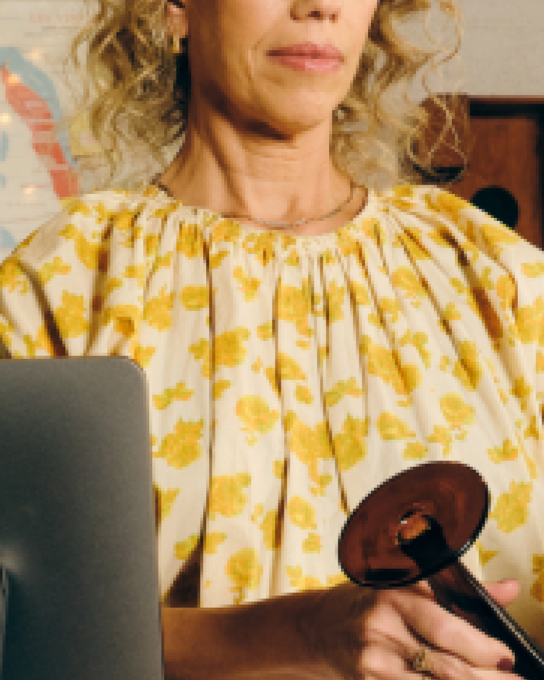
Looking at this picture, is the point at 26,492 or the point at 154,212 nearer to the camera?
the point at 26,492

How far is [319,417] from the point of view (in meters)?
1.34

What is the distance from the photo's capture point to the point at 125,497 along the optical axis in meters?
0.84

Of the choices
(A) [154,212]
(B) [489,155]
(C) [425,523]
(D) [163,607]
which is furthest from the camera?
(B) [489,155]

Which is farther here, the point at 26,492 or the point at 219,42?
the point at 219,42

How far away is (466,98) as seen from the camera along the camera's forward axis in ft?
9.17

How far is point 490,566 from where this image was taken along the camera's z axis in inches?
50.7

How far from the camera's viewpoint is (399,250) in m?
1.44

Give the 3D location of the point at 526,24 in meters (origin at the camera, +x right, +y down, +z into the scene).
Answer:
(0.46, -0.57, 2.87)

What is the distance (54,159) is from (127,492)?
6.24ft

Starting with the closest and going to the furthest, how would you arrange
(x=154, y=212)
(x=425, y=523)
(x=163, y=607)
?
1. (x=425, y=523)
2. (x=163, y=607)
3. (x=154, y=212)

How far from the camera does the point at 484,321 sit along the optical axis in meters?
1.40

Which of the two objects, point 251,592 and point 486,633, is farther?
point 251,592

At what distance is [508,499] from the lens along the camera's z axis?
1301 millimetres

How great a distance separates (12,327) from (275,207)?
0.29 meters

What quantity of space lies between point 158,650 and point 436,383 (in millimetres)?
549

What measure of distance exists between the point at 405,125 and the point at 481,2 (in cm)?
125

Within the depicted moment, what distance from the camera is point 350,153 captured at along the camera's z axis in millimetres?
1662

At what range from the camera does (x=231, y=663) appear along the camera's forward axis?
102 cm

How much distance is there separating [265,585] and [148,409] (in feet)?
1.47

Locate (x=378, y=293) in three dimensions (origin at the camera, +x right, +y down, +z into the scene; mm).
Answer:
(95, -41, 1394)

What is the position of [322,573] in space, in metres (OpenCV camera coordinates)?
(0.04, 0.19, 1.28)
